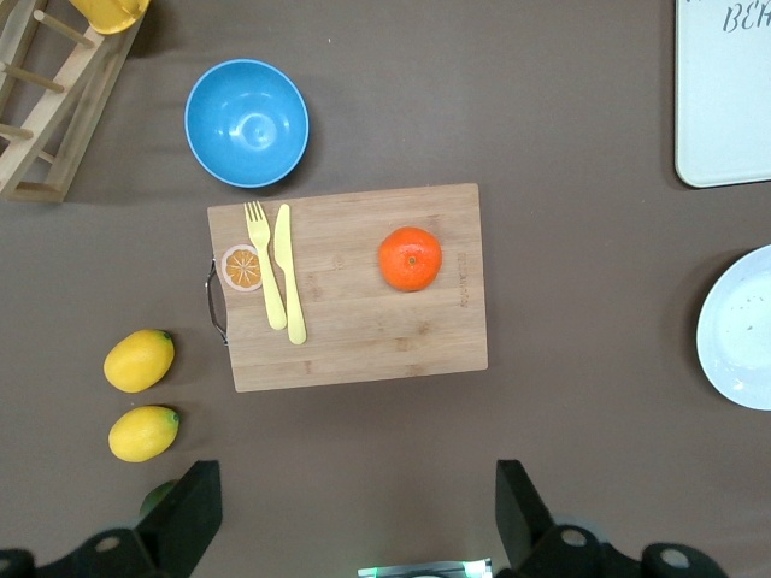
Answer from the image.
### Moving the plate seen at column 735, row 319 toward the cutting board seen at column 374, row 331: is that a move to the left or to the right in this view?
left

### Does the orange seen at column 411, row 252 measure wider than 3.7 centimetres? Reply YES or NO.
YES

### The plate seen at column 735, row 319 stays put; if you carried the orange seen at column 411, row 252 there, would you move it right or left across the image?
right

